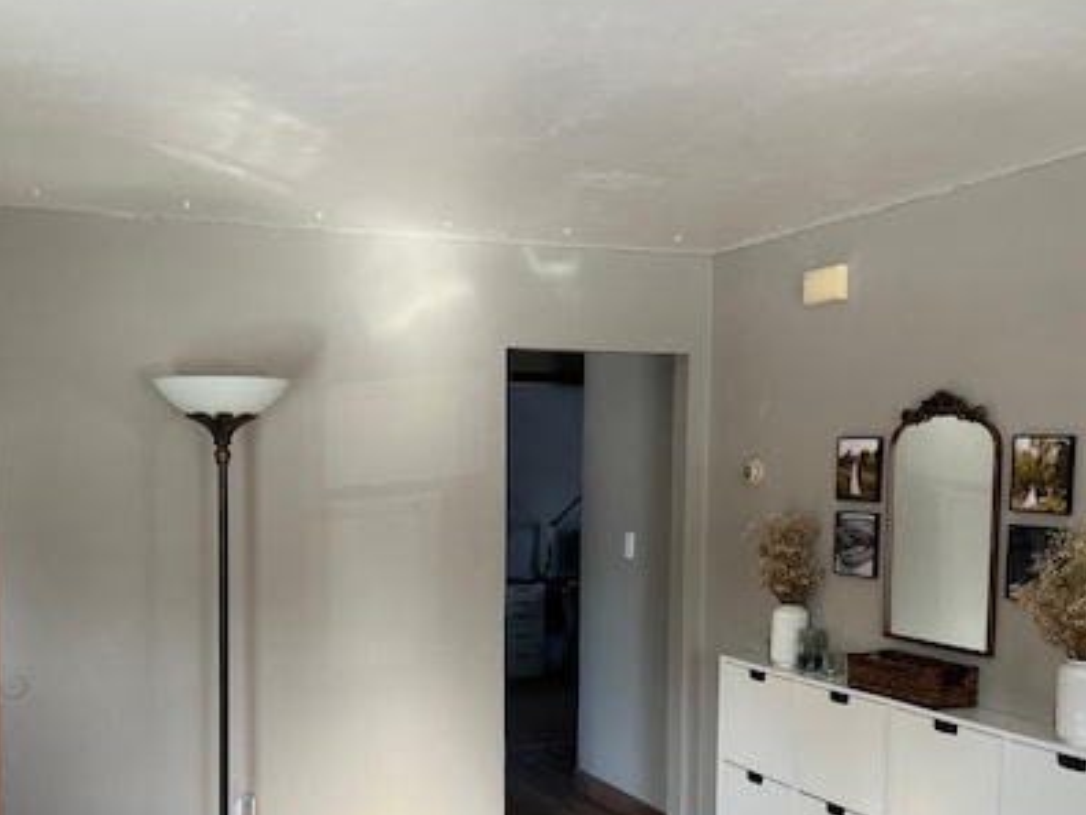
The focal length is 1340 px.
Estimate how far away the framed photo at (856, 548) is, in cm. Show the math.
Edges: (857, 509), (857, 578)
True size ≈ 23.1 cm
Apparent size = 578 - 509 = 69 px
Distance = focal length · true size / apparent size = 1340 · 23.1 / 69 = 448.6 cm
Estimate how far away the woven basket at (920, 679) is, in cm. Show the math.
Edges: (846, 665), (978, 691)
True size ≈ 40.0 cm
Apparent size = √((978 - 846)² + (691 - 665)²) = 135 px
Distance = focal length · true size / apparent size = 1340 · 40.0 / 135 = 397.0 cm
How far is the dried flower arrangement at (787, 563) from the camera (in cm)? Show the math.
Edges: (788, 509), (788, 604)
True size ≈ 32.9 cm
Apparent size = 604 - 509 = 95 px
Distance = focal length · true size / apparent size = 1340 · 32.9 / 95 = 464.1 cm
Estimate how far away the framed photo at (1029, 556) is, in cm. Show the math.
Edges: (1012, 522), (1012, 600)
True size ≈ 21.7 cm
Apparent size = 600 - 522 = 78 px
Distance = focal length · true size / apparent size = 1340 · 21.7 / 78 = 372.8 cm
